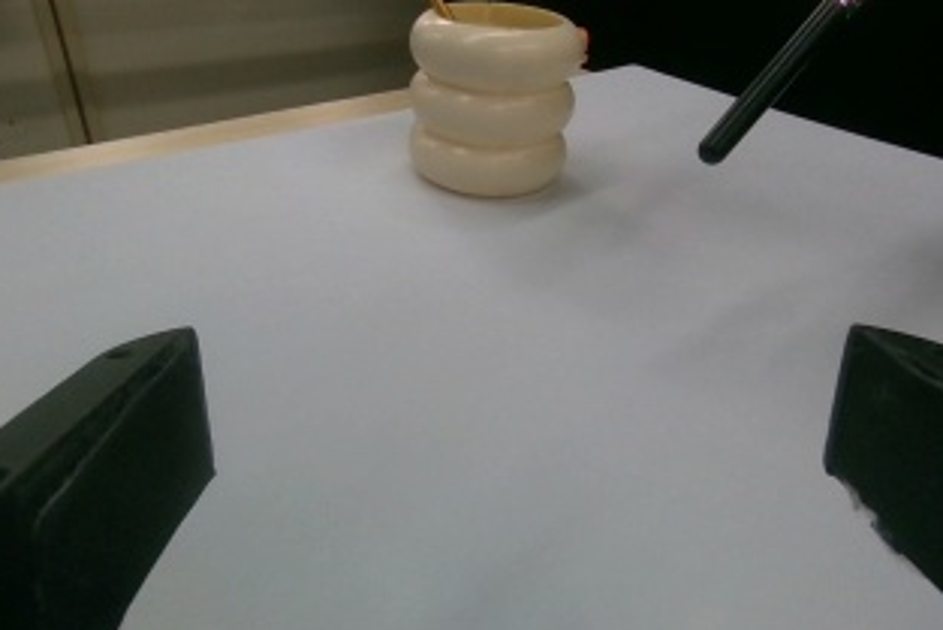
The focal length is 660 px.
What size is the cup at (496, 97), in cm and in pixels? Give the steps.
Real span: about 9.6 cm
Opposite edges: (414, 97), (573, 97)
Span in pixels = 573 - 414 = 159 px
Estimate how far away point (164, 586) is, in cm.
18.6
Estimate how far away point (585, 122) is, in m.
0.539
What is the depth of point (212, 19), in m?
1.494
